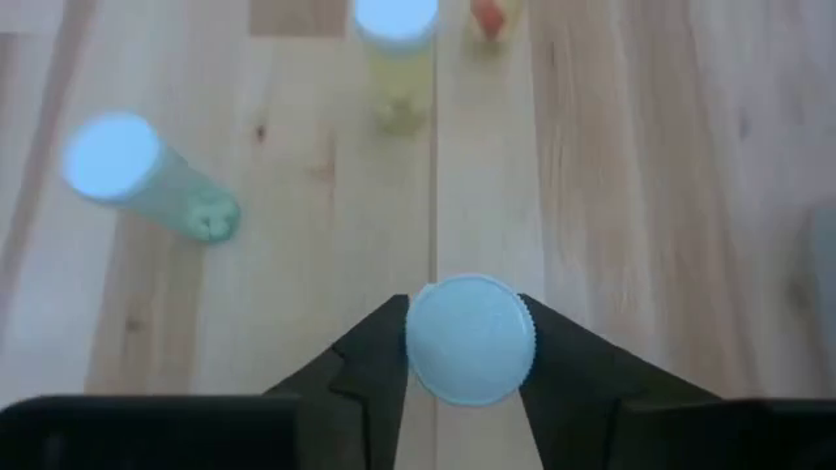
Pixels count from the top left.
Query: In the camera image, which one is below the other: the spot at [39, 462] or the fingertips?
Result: the spot at [39, 462]
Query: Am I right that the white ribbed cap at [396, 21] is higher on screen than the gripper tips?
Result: yes
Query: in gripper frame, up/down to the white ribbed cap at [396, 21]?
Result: up 7.2 centimetres
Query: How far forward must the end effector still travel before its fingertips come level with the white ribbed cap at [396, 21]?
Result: 5.0 centimetres
